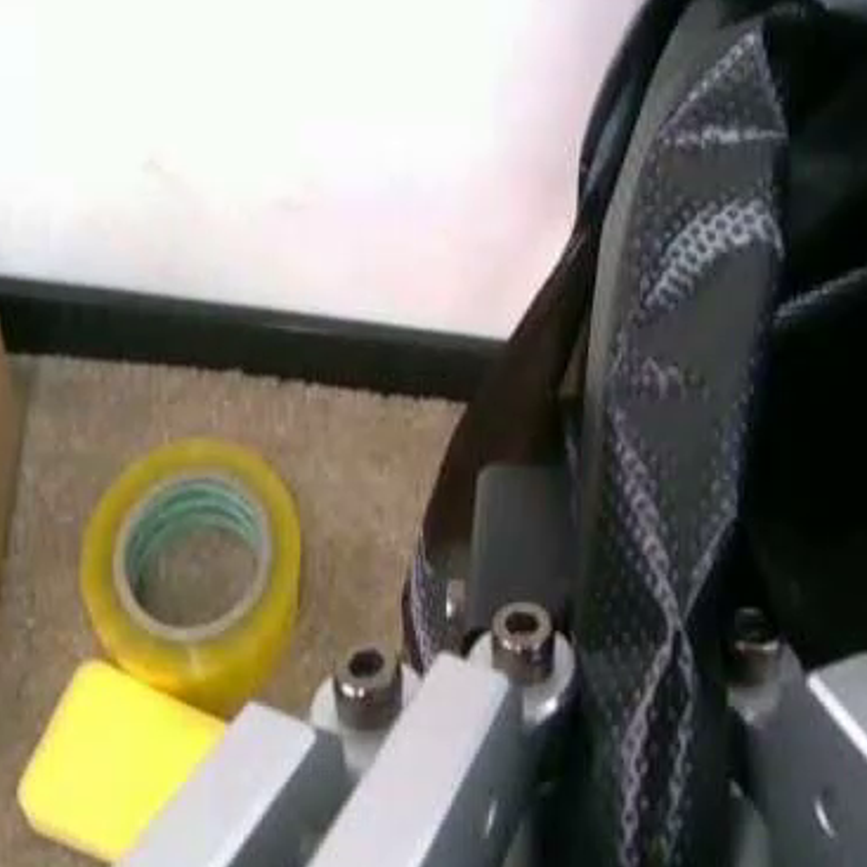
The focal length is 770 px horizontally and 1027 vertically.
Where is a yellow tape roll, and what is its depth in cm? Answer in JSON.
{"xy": [199, 483], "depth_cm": 47.6}
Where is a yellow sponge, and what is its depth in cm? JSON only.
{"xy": [119, 747], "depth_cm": 39.9}
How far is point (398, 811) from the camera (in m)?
0.07
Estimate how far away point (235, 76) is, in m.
0.43
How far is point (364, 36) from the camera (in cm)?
42.3
